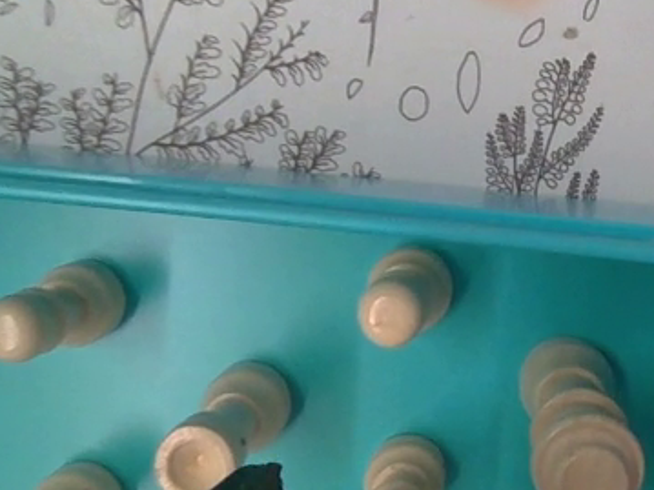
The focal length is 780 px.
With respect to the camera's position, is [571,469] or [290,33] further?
[290,33]

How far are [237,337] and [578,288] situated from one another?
0.220 ft

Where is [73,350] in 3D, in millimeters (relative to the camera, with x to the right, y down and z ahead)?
(-48, 21, 168)

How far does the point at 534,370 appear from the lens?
0.141 metres

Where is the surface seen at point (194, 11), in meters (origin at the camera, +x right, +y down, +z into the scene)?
(-0.024, -0.045, 0.156)

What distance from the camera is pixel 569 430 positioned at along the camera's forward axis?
0.344ft

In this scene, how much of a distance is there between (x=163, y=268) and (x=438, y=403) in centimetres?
6.0

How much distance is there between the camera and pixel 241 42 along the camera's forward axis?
155mm

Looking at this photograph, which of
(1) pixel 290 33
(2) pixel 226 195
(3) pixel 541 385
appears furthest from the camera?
(1) pixel 290 33

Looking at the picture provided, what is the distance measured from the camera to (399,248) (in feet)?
0.481

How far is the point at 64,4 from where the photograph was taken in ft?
0.531

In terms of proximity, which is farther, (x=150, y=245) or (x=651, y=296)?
(x=150, y=245)

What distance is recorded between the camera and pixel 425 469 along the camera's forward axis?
0.146 meters

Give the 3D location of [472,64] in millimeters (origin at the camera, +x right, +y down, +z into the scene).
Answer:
(28, -34, 146)

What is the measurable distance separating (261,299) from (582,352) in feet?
0.205

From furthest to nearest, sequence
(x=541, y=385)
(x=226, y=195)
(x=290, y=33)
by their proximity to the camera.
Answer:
(x=290, y=33) > (x=541, y=385) > (x=226, y=195)

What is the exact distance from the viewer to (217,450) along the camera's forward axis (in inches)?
5.22

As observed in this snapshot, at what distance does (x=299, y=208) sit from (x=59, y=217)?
8.4 cm

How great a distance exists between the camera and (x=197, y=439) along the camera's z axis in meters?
0.131

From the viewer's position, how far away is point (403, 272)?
0.436 ft

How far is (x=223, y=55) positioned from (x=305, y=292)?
0.048 metres

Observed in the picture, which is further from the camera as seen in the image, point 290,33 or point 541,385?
point 290,33

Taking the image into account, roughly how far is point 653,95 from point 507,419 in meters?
0.069
